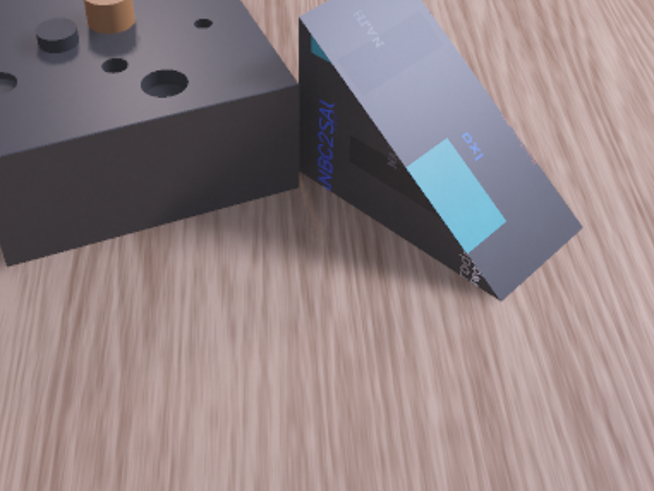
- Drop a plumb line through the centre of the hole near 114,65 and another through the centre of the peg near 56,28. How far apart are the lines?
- 1.5 inches.
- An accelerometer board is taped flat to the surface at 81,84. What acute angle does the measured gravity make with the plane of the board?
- 90 deg.
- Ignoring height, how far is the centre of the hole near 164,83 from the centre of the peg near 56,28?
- 2.6 inches.
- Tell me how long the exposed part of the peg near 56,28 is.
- 0.3 inches.
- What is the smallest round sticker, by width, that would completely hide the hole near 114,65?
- 0.5 inches.
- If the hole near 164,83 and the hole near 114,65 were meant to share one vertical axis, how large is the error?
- 1.2 inches.
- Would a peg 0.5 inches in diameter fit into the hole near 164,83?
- Yes.
